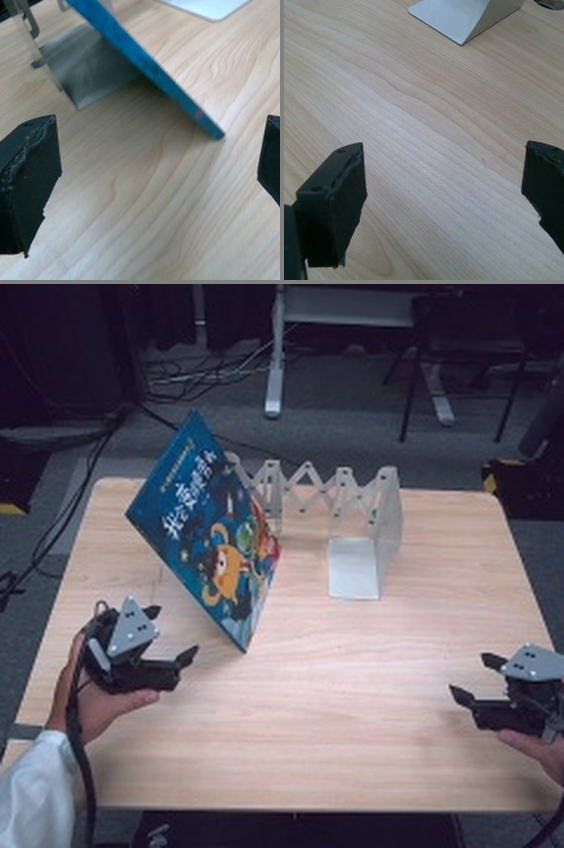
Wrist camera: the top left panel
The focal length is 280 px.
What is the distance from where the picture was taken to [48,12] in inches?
16.20

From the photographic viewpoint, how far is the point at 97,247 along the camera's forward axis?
190 mm

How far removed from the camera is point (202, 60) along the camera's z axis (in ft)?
0.956

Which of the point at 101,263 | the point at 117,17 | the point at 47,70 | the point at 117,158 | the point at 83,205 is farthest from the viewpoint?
the point at 117,17

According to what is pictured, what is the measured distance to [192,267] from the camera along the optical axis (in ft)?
0.565

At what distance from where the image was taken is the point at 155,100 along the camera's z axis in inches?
10.49

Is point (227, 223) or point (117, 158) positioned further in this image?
point (117, 158)

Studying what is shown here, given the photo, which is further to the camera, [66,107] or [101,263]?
[66,107]

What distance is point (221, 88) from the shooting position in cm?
26.2

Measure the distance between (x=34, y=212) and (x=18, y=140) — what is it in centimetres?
2.2

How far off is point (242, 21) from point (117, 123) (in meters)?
0.197

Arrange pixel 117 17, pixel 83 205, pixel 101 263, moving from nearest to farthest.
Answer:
pixel 101 263 < pixel 83 205 < pixel 117 17

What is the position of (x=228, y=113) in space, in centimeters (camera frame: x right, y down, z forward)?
(7.7, -2.3, 24.2)

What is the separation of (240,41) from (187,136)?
13.9 centimetres

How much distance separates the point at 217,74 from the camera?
27.4 centimetres

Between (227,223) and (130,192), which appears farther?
(130,192)

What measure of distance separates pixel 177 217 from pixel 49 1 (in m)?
0.397

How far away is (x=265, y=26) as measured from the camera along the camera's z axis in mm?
311

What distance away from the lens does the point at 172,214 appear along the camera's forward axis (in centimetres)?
19.5

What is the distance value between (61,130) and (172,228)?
0.137 metres

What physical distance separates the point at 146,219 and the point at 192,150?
0.068 m

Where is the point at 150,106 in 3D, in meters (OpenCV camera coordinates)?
(0.010, -0.031, 0.262)

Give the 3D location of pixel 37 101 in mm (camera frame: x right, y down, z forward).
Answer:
(-107, -40, 293)
